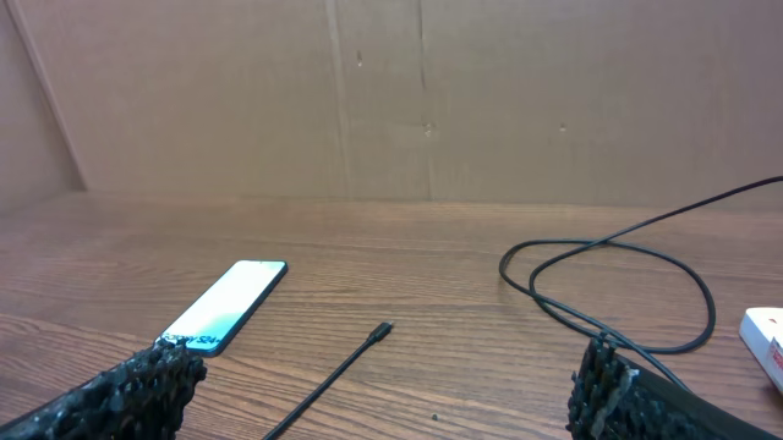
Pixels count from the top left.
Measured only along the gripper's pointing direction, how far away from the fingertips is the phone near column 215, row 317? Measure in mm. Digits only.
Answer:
261
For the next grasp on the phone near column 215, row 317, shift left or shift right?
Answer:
left
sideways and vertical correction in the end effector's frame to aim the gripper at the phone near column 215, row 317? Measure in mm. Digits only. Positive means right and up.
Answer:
-182, -196
